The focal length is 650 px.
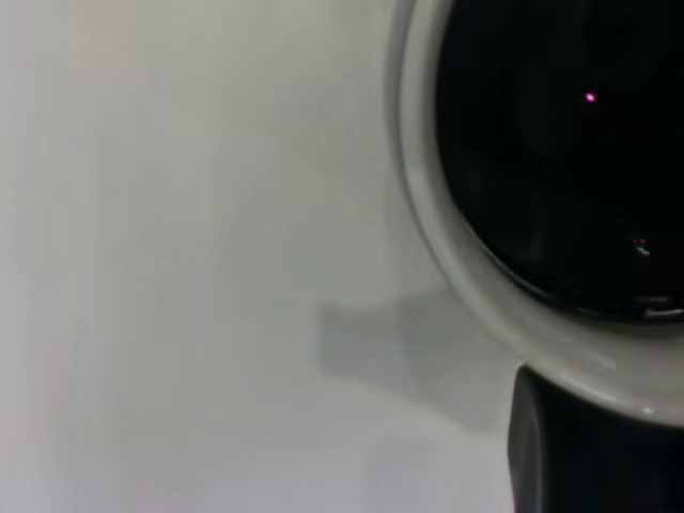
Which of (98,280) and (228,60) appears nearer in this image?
(228,60)

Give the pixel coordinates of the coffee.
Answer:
(566, 140)

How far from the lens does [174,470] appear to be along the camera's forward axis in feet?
0.836

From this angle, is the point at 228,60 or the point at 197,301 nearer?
the point at 228,60

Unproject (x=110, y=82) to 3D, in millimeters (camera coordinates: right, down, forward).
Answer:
(-79, -60, 220)

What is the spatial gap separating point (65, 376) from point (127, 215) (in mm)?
74

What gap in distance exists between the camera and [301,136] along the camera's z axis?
8.20 inches

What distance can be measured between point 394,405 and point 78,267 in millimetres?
126

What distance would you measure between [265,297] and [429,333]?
0.057 meters

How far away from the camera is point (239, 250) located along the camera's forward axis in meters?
0.223

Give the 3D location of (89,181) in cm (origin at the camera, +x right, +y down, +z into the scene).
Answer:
(-9.1, -2.9, 23.2)

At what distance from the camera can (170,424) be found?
250 mm

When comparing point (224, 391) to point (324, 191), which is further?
point (224, 391)

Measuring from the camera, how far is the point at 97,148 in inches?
8.91

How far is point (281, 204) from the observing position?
0.215m

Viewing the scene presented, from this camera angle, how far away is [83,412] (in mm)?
259

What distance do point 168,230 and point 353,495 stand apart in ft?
0.378

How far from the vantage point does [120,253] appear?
23.5 cm
